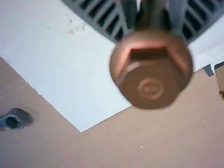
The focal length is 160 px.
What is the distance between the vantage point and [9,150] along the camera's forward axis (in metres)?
0.281
